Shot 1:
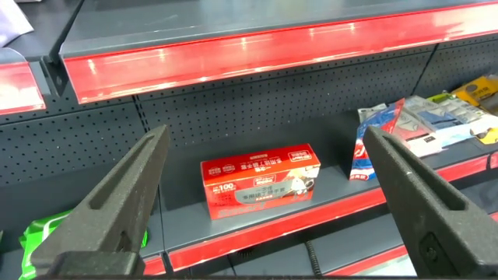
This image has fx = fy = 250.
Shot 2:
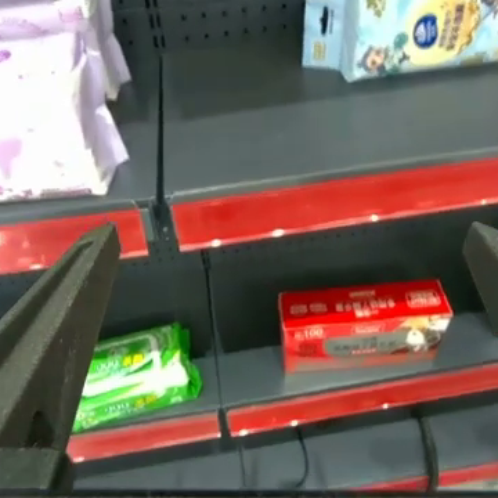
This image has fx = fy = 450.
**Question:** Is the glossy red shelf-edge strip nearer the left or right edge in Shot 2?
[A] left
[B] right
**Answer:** B

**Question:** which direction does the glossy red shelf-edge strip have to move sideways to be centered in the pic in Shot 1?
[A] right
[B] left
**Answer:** A

